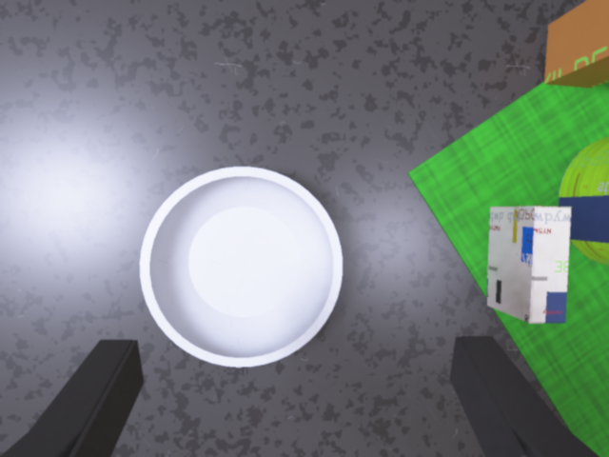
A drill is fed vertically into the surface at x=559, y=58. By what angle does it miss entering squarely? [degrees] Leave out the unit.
90
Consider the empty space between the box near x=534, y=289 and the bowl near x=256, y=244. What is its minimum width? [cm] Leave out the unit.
9
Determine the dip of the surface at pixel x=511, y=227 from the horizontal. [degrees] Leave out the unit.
90
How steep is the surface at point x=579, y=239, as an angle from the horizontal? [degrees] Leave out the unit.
90
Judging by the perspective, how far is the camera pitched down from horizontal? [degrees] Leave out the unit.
84
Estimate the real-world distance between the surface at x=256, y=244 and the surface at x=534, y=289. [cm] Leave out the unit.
14
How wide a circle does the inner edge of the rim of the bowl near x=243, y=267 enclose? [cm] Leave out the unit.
9
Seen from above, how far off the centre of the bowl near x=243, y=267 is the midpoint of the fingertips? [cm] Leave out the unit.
2
